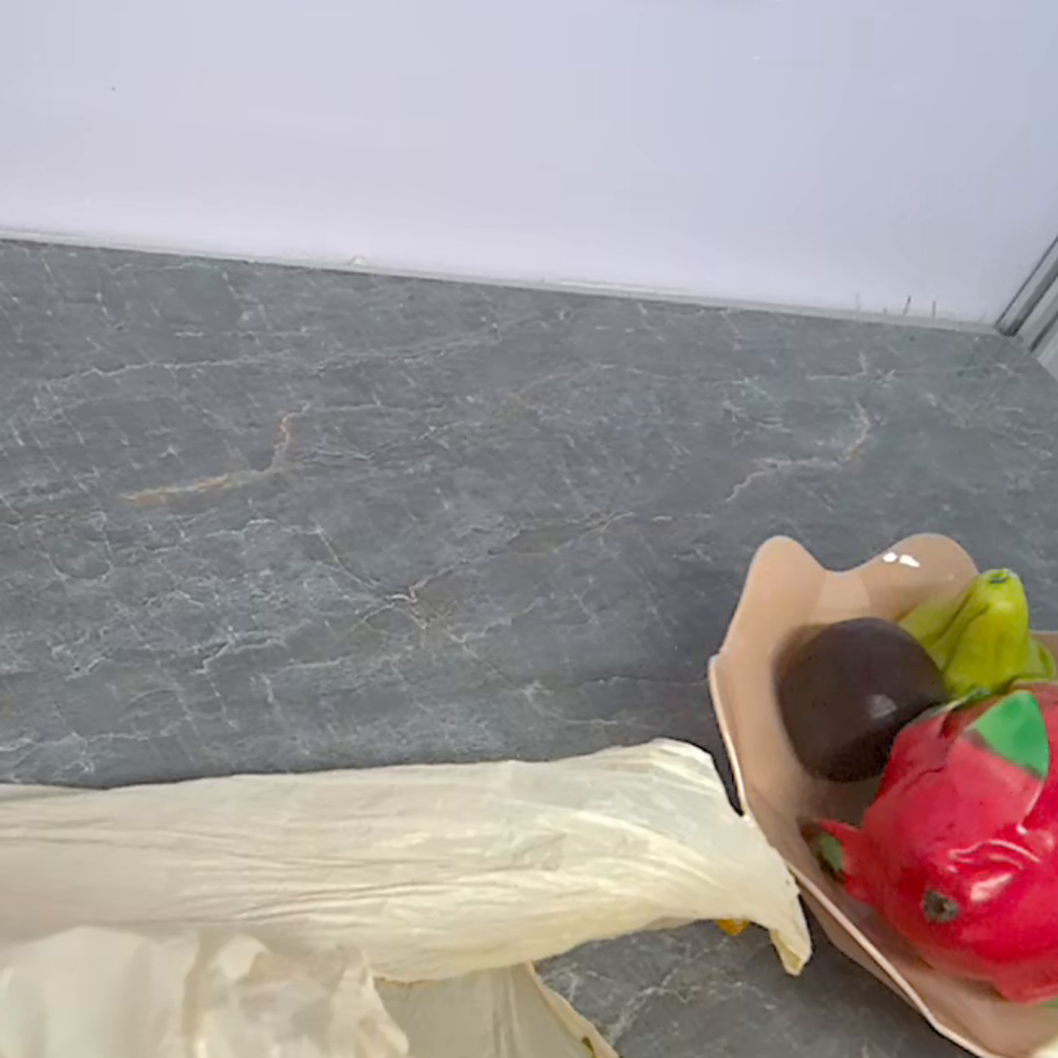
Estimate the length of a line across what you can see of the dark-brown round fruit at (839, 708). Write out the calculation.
True size ≈ 6.3 cm
Edge pixels: (798, 756), (905, 633)
Size in the image = √((905 - 798)² + (756 - 633)²) = 163 px
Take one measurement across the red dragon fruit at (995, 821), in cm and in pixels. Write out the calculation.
True size ≈ 9.7 cm
Edge pixels: (960, 975), (1028, 683)
Size in the image = √((1028 - 960)² + (975 - 683)²) = 300 px
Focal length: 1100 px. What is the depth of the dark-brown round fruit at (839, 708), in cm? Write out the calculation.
Distance from the camera = focal length · true size / size in the image = 1100 · 6.3 / 163 = 42.5 cm
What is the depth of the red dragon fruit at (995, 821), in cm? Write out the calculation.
Distance from the camera = focal length · true size / size in the image = 1100 · 9.7 / 300 = 35.6 cm
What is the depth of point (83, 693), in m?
0.421
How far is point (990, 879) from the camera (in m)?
0.367
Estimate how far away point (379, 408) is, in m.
0.583
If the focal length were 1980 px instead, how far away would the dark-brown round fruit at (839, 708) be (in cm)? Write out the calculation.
Distance from the camera = focal length · true size / size in the image = 1980 · 6.3 / 163 = 76.5 cm
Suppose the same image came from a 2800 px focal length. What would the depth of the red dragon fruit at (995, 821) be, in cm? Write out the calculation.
Distance from the camera = focal length · true size / size in the image = 2800 · 9.7 / 300 = 90.5 cm
